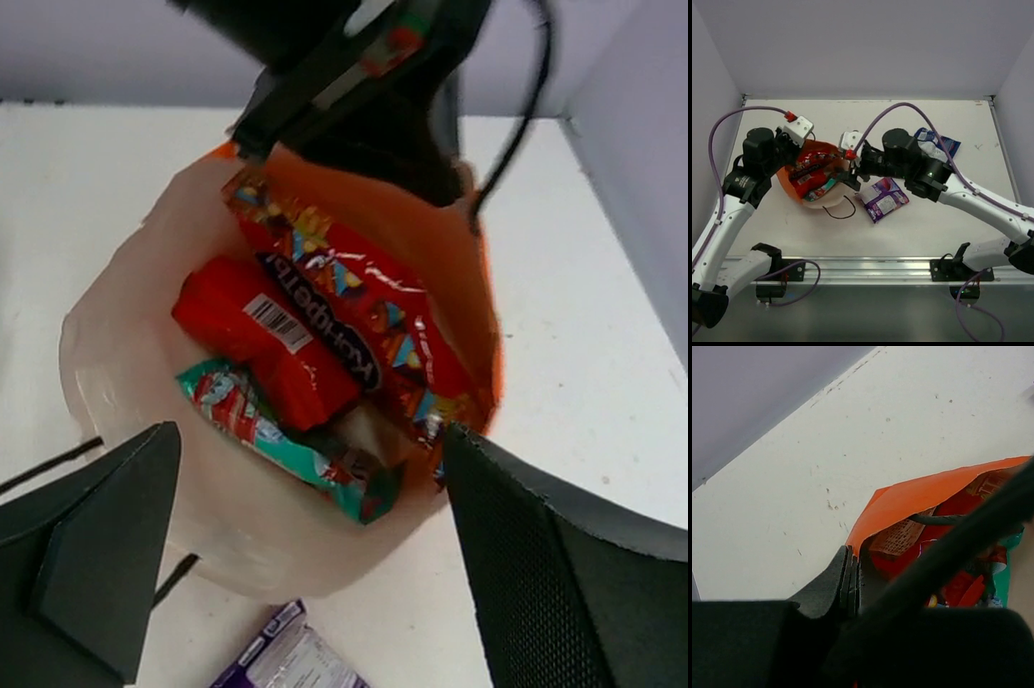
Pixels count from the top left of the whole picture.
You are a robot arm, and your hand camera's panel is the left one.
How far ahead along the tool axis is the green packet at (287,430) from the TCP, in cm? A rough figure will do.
11 cm.
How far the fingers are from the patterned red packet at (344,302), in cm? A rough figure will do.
15 cm.
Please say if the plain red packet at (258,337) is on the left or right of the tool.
Left.
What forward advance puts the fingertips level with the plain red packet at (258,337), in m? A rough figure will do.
0.16 m.
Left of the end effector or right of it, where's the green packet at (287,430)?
Left.
